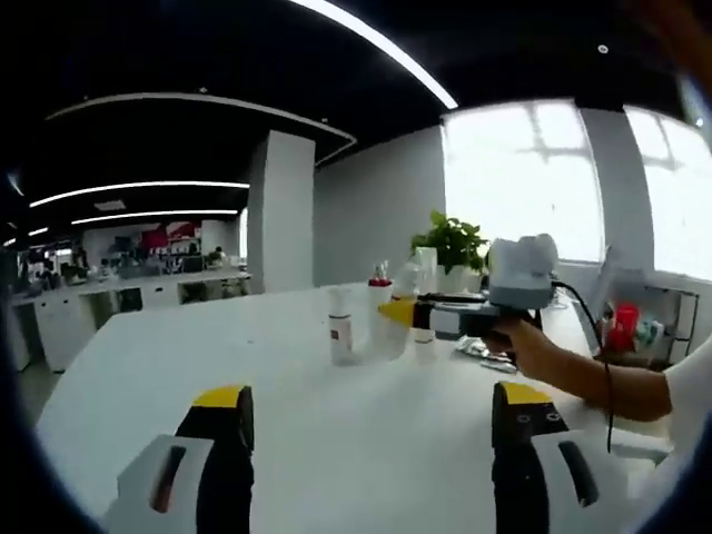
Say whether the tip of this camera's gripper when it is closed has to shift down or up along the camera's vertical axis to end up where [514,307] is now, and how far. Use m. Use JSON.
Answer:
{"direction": "up", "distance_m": 0.024}

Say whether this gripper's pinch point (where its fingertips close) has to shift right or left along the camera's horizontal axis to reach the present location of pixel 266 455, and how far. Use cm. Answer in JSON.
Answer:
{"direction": "left", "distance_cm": 9.4}

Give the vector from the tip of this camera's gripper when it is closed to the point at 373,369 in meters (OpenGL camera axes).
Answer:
(0.011, -0.092, -0.235)

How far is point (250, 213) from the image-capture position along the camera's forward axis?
2.75 m

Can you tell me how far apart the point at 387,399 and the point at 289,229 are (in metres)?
2.80

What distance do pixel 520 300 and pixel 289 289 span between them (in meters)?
2.87

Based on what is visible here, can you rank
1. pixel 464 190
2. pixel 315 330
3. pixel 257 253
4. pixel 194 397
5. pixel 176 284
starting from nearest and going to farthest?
pixel 194 397 → pixel 315 330 → pixel 176 284 → pixel 464 190 → pixel 257 253

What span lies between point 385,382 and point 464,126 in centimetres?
282.0

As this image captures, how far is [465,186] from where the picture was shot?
222.0cm

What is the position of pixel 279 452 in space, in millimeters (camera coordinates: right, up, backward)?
(-85, -165, -171)

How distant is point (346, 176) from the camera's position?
3.41m

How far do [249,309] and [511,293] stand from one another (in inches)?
30.42

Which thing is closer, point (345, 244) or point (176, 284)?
point (176, 284)

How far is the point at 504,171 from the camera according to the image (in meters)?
1.92

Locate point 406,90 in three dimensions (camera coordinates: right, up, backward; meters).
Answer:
(0.436, 2.168, -2.004)

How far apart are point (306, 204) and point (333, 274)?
50.66 inches

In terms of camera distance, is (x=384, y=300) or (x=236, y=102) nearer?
(x=384, y=300)

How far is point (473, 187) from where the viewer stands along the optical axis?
2165 mm

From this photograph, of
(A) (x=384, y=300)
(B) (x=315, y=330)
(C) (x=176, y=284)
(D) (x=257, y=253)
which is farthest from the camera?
(D) (x=257, y=253)

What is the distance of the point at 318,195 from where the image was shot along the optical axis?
3.92 m

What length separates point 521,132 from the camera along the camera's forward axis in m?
1.69

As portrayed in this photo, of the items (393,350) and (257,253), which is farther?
(257,253)

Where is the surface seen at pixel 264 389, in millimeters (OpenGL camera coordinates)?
(-146, -152, -282)

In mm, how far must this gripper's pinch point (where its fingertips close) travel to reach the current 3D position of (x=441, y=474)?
135

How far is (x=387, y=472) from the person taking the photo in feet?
0.51

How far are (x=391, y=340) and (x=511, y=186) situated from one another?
236.6cm

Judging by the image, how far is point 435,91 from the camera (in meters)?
1.65
